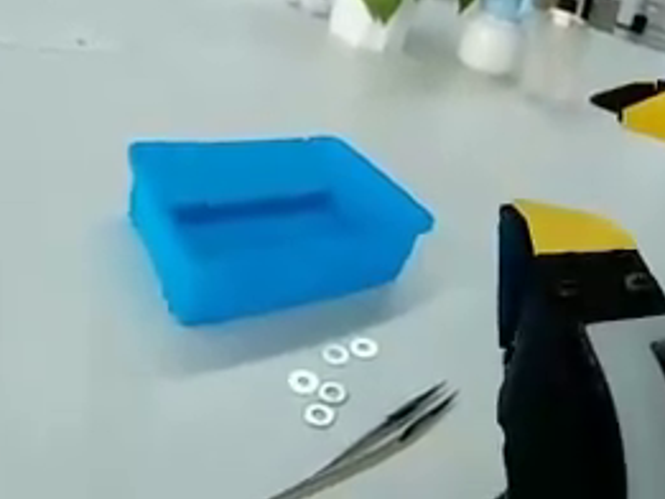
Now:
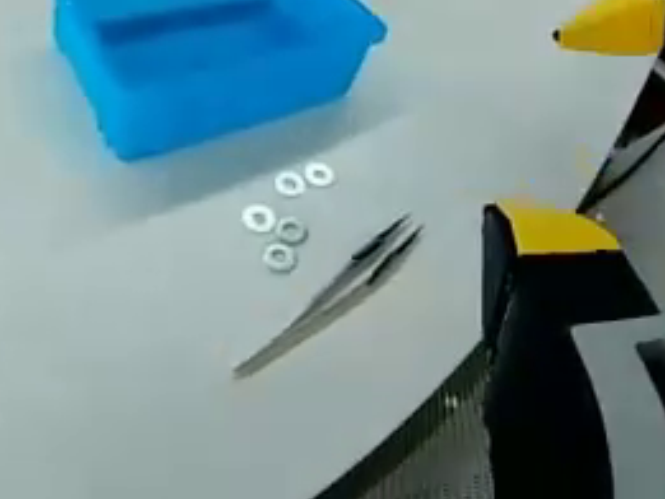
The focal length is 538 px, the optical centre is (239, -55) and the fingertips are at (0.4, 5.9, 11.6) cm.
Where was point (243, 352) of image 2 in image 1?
[277, 488]
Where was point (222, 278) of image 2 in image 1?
[264, 430]
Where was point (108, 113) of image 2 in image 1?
[174, 284]
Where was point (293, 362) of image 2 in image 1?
out of view
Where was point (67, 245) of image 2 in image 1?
[126, 391]
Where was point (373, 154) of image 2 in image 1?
[415, 331]
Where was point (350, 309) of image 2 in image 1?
[381, 460]
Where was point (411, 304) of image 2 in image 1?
[440, 455]
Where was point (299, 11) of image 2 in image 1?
[355, 205]
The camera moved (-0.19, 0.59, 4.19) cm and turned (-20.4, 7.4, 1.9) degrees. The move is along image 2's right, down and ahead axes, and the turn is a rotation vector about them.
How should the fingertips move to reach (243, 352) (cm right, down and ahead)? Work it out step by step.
In image 1: (277, 488)
Lens distortion: too large to triangulate
Depth ≈ 16.9 cm
Right of the camera ≈ 0.2 cm
Down from the camera ≈ 16.2 cm
From the fingertips = (right, down, depth) - fingertips = (0.2, 16.2, 16.9) - (0.4, 5.9, 11.6) = (-0.2, 10.3, 5.3) cm
Between the fingers? no
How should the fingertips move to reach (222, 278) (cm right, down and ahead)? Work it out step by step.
In image 1: (264, 430)
Lens distortion: too large to triangulate
Depth ≈ 20.0 cm
Right of the camera ≈ -0.7 cm
Down from the camera ≈ 14.4 cm
From the fingertips = (right, down, depth) - fingertips = (-0.7, 14.4, 20.0) - (0.4, 5.9, 11.6) = (-1.1, 8.5, 8.4) cm
Between the fingers? no
